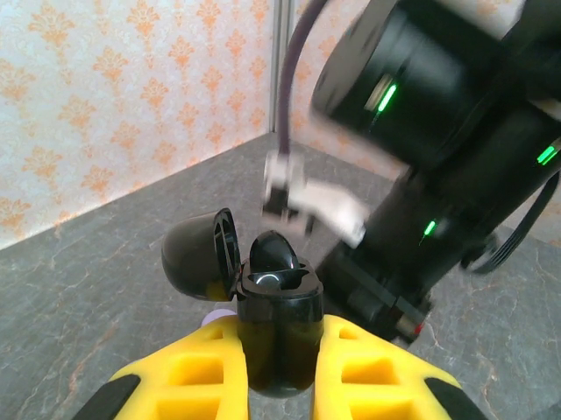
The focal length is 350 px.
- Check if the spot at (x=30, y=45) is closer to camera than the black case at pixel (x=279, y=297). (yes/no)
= no
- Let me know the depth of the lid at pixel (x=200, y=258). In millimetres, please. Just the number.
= 72
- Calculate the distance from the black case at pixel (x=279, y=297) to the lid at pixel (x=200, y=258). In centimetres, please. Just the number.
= 1.8
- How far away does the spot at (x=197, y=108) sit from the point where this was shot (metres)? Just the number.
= 0.733
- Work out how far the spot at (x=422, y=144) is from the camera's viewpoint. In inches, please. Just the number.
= 5.9
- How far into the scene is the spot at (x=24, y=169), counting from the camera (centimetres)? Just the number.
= 52.2
